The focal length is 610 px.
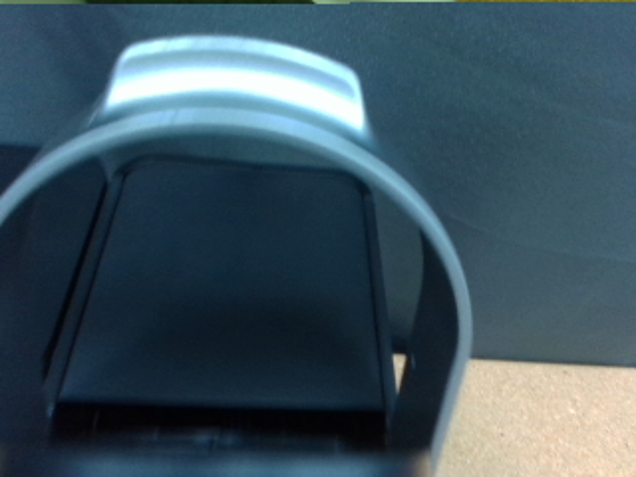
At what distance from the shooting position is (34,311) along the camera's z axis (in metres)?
0.222

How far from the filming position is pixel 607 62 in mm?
336

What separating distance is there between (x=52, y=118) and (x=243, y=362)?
271 mm

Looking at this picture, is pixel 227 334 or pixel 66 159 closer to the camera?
pixel 66 159

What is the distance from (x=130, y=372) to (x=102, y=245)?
61mm

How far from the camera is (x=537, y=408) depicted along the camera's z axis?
1.881 feet

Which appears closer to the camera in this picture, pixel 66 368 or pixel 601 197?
pixel 66 368

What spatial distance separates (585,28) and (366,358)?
222mm

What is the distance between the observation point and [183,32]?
344 mm

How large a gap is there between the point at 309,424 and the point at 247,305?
0.174 ft

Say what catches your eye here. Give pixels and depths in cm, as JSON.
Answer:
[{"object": "handle", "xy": [235, 90], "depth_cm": 12.3}, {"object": "black lid", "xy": [219, 299], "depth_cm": 23.5}]

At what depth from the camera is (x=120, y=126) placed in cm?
11.8

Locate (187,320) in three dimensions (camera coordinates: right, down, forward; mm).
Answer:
(-52, 31, 226)

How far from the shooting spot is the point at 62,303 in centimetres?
22.5

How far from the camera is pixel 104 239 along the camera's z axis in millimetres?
248

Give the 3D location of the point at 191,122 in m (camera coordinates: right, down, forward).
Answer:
(-0.026, -0.022, 0.118)

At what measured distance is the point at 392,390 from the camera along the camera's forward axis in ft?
0.716

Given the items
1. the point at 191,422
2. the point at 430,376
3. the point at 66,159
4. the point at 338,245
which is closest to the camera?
the point at 66,159
